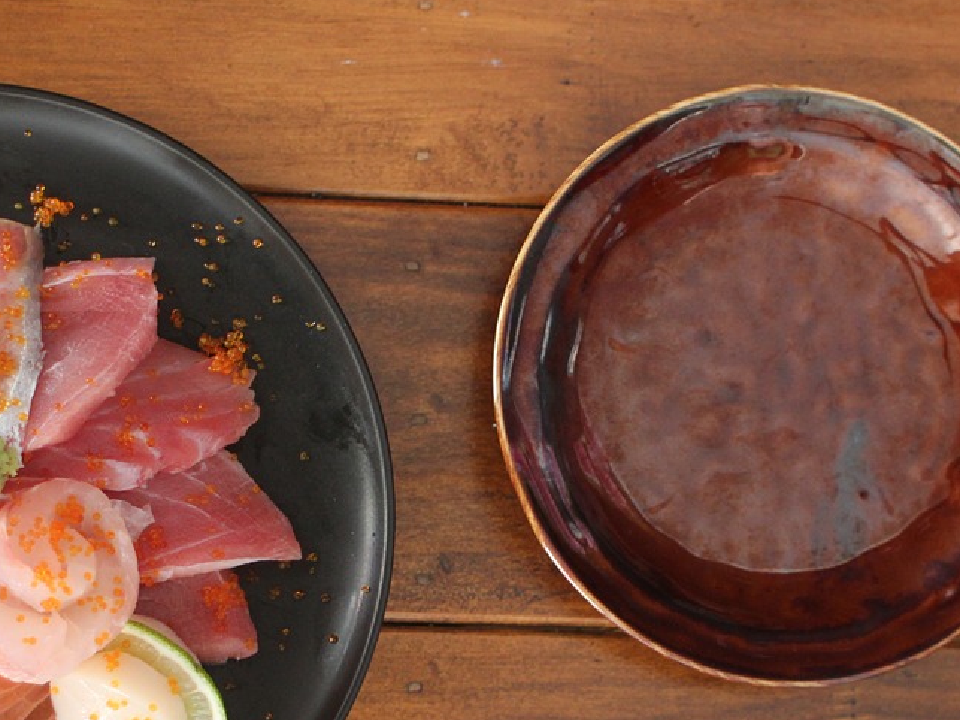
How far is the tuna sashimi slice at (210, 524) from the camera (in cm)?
69.1
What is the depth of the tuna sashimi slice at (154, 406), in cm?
69.2
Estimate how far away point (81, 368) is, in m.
0.686
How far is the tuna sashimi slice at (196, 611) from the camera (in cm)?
69.9
